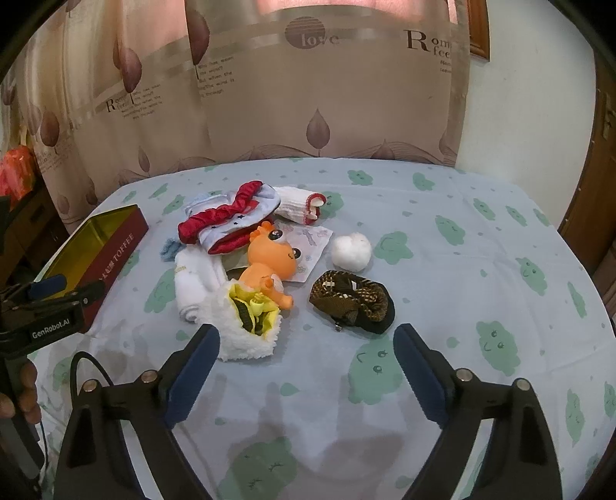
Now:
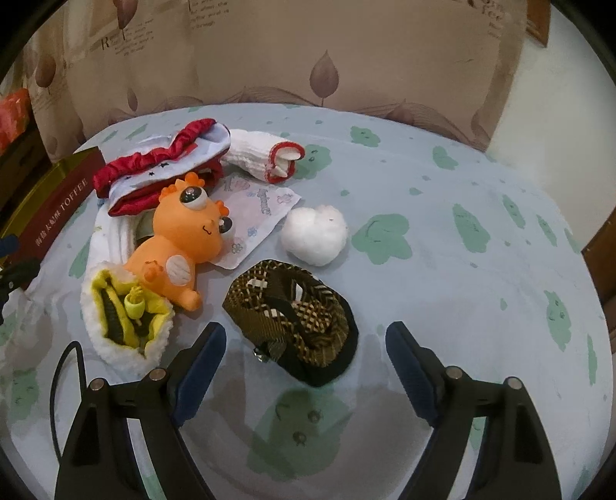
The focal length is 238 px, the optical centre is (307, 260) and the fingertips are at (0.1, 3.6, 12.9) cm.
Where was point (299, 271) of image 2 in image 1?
[349, 274]
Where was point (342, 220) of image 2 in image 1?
[367, 240]
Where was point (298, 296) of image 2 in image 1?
[354, 287]
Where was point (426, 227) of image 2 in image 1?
[420, 235]
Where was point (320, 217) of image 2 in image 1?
[355, 239]
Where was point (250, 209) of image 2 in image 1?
[302, 243]
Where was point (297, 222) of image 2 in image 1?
[341, 246]
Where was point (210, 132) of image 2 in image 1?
[261, 191]
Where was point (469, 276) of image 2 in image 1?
[455, 261]
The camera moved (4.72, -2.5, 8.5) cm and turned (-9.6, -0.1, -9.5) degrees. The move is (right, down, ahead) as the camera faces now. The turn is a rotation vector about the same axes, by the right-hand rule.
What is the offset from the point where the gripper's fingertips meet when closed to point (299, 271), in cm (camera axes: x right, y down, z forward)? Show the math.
In image 1: (349, 274)
Lens distortion: small
With the camera's turn undone = (349, 274) rotated by (9.6, 0.1, 9.5) degrees = (350, 241)
Disparity in x = 350 - 299 = 51 px
Pixels from centre = 350 - 307 = 43 px
Depth = (focal length × move right - pixels from centre × move ahead) / disparity = (238 × 4.72 - 43 × 8.5) / 51 = (1123.36 - 365.5) / 51 = 757.86 / 51 = 14.9 cm
Right of the camera = (x - centre x) × depth / focal length = (299 - 307) × 14.9 / 238 = -0.5 cm
Down from the camera = (y - centre y) × depth / focal length = (271 - 260) × 14.9 / 238 = 0.7 cm
Offset = (right, down, depth) - fingertips = (-0.5, 0.7, 14.9) - (0.1, 3.6, 12.9) = (-0.6, -2.9, 2.0) cm
Between the fingers? no
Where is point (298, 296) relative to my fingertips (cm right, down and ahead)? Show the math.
In image 1: (354, 287)
Lens distortion: small
With the camera's turn undone = (354, 287) rotated by (9.6, 0.1, 9.5) degrees = (352, 255)
Disparity in x = 352 - 298 = 54 px
Pixels from centre = 352 - 307 = 45 px
Depth = (focal length × move right - pixels from centre × move ahead) / disparity = (238 × 4.72 - 45 × 8.5) / 54 = (1123.36 - 382.5) / 54 = 740.86 / 54 = 13.7 cm
Right of the camera = (x - centre x) × depth / focal length = (298 - 307) × 13.7 / 238 = -0.5 cm
Down from the camera = (y - centre y) × depth / focal length = (296 - 260) × 13.7 / 238 = 2.1 cm
Offset = (right, down, depth) - fingertips = (-0.5, 2.1, 13.7) - (0.1, 3.6, 12.9) = (-0.6, -1.5, 0.8) cm
Between the fingers? maybe
